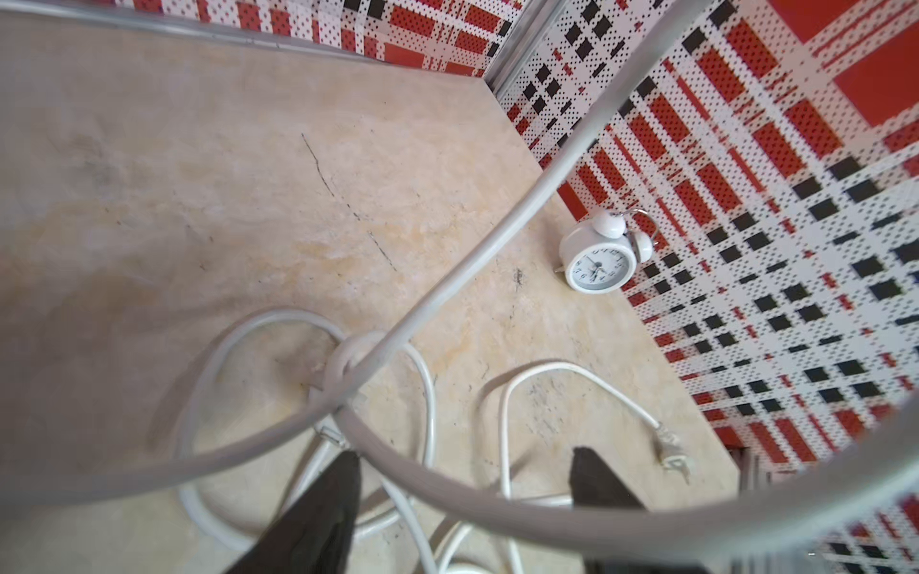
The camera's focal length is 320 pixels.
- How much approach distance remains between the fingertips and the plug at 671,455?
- 7.2 in.
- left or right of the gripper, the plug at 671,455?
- Right.
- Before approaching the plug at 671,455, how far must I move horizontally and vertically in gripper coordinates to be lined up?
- Right 9.3 in, down 9.5 in.
